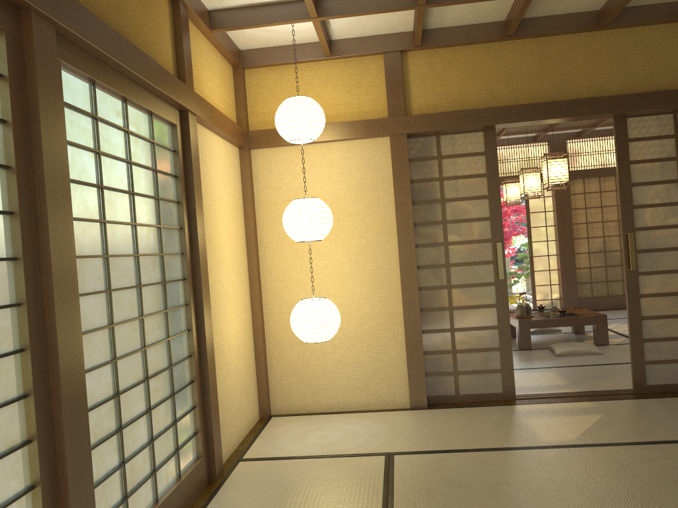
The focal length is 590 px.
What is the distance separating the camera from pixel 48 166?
6.67 feet

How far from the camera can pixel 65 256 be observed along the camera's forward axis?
209 cm

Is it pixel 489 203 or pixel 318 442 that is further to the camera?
pixel 489 203

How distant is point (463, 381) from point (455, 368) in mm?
127

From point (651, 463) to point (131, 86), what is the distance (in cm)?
342

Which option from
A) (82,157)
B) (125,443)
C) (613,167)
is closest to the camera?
(82,157)

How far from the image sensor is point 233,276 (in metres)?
4.38

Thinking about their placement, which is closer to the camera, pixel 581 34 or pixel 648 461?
pixel 648 461

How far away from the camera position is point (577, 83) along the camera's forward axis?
4.64 meters

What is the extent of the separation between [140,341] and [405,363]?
254cm

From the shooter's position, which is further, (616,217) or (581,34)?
(616,217)

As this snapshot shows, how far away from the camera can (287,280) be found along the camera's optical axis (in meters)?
4.89

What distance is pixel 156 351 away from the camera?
297 centimetres

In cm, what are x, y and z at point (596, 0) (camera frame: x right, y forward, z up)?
(191, 436, 189)

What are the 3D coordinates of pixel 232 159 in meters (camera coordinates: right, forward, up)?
(-0.83, 4.61, 0.74)

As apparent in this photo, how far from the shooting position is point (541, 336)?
25.2ft

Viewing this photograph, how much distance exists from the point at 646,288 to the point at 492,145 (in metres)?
1.70

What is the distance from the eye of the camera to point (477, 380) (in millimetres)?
4876

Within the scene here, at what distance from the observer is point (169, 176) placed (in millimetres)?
3316

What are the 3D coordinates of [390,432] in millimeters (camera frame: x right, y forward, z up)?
(369, 4166, -1271)

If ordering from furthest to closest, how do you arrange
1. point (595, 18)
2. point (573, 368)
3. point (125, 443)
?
point (573, 368), point (595, 18), point (125, 443)

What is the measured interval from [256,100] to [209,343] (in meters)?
2.26

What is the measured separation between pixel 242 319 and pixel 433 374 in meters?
1.65
